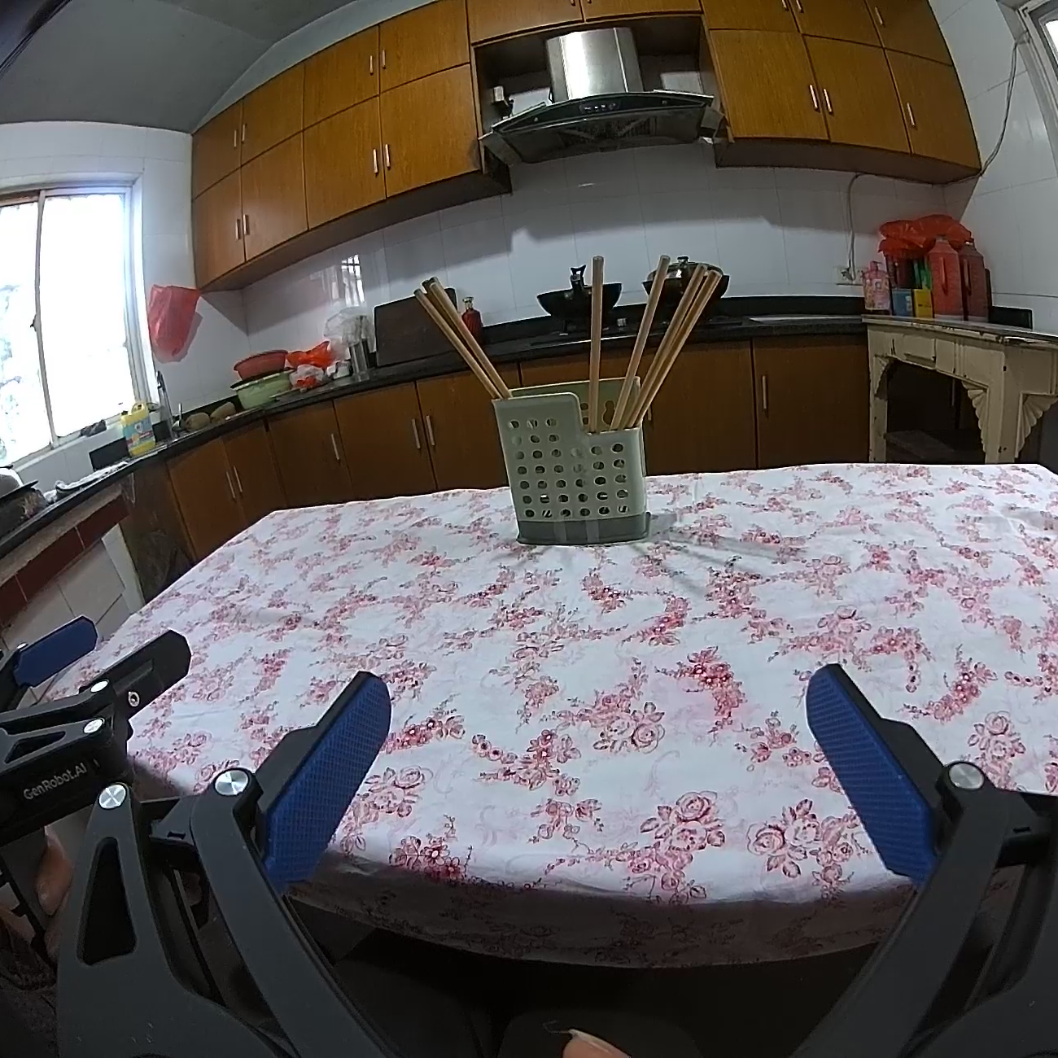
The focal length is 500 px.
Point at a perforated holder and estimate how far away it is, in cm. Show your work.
Location: (575, 483)
Endpoints: (507, 471), (643, 456)
Size in the image = sqrt((643 - 507)^2 + (471 - 456)^2) = 137 px
True size: about 12.7 cm
Distance from the camera = focal length * true size / size in the image = 500 * 12.7 / 137 = 46.4 cm
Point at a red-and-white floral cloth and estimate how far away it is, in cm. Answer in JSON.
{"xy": [602, 776], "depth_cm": 22.9}
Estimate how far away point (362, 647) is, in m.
0.35
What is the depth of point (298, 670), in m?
0.33
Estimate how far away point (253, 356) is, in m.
1.90
